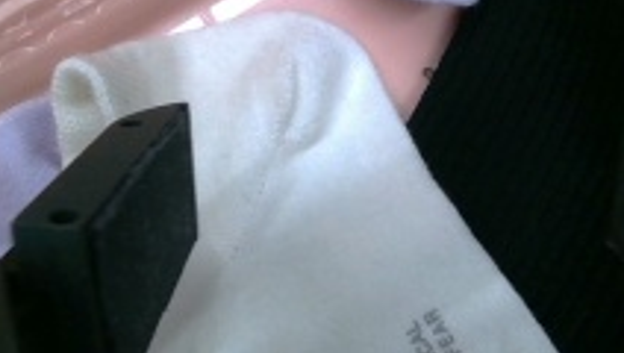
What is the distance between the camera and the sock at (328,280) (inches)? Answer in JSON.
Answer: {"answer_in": 4}
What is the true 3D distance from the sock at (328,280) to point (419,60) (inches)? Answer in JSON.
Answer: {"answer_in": 2}
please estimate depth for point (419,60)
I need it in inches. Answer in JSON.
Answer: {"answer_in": 5}
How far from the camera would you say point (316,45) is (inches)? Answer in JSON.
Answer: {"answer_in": 5}
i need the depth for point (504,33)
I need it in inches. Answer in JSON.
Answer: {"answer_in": 5}
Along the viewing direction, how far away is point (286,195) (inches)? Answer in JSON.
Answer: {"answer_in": 5}
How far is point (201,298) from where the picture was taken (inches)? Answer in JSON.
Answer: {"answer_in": 4}
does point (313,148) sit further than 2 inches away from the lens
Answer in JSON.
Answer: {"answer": true}
